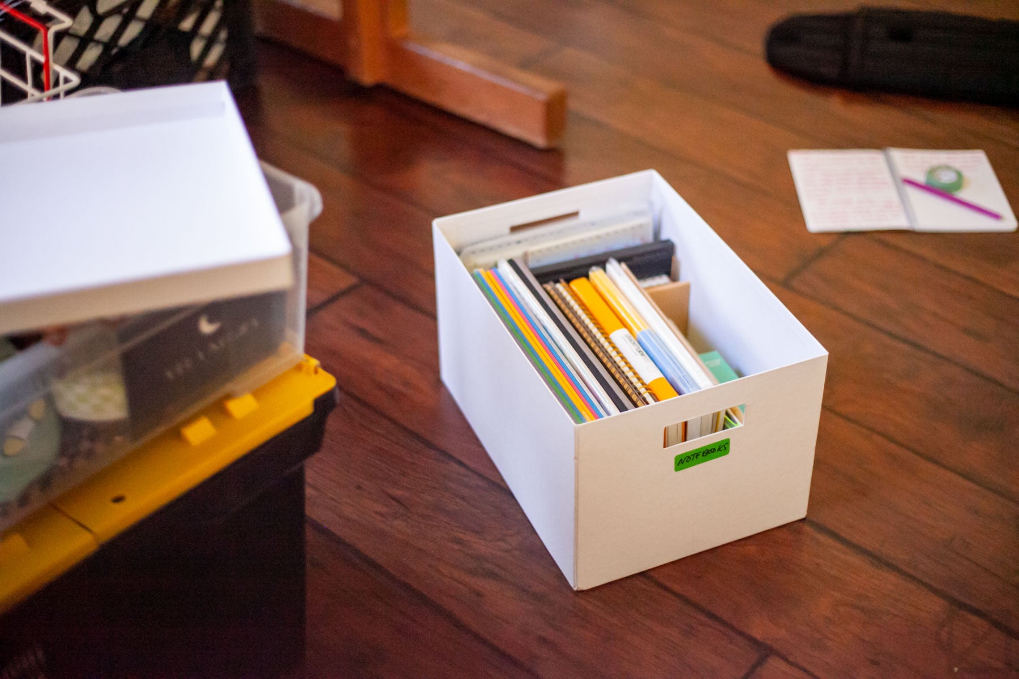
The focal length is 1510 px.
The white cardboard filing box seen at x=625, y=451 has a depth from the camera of 136 cm.
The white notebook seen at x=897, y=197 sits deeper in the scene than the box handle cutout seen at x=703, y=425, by 46 cm.
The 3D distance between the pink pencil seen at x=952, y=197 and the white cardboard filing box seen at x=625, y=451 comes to 72 cm.
